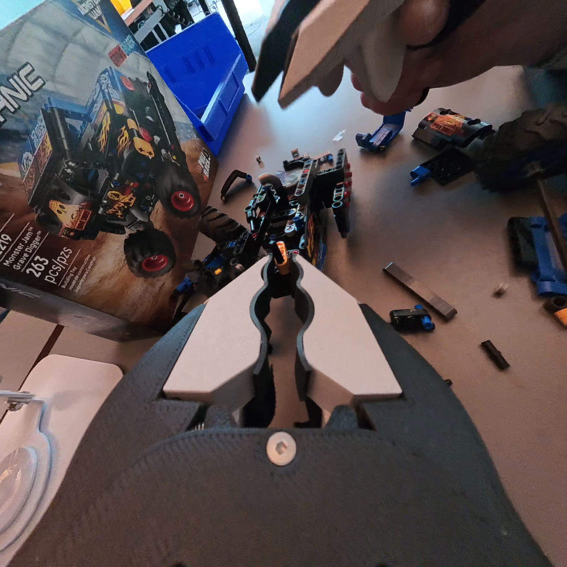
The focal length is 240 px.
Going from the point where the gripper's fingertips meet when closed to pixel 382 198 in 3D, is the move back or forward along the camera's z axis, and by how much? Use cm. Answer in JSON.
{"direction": "forward", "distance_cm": 6.8}

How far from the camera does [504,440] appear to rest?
0.122 metres

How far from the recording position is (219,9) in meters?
2.837

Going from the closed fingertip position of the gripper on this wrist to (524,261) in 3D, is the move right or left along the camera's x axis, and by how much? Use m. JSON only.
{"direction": "right", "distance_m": 0.148}

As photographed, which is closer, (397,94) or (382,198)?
(397,94)

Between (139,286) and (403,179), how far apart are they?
0.859 feet

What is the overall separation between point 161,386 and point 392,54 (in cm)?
18.2

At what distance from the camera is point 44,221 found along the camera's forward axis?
156mm

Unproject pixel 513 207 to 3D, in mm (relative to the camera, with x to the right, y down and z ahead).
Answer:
(168, -56, 174)

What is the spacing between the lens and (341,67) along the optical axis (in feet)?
0.495

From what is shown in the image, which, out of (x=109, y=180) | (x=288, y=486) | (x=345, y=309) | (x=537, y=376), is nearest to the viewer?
(x=288, y=486)

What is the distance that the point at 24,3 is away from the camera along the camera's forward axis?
11.174ft

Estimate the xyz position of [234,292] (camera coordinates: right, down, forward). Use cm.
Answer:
(-2.1, 0.4, 10.2)

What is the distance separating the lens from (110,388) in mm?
231

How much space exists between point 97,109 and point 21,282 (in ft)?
0.493

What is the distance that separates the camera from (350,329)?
0.083m

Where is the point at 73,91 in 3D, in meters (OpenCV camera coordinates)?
(-0.158, -0.145, 0.179)

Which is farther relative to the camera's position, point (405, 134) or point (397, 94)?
point (405, 134)

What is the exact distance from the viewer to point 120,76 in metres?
0.216

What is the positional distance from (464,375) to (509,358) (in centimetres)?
2.6

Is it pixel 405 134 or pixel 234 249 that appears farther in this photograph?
pixel 405 134

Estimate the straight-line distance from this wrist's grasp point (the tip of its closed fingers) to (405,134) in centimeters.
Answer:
21.1

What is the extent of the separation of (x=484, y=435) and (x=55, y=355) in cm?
41.0

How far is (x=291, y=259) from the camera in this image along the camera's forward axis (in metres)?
0.126

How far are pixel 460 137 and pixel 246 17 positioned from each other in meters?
4.412

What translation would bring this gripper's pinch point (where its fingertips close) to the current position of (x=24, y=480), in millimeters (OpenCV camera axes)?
(-224, 186, 55)

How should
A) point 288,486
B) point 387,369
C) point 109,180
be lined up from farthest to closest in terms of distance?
point 109,180, point 387,369, point 288,486
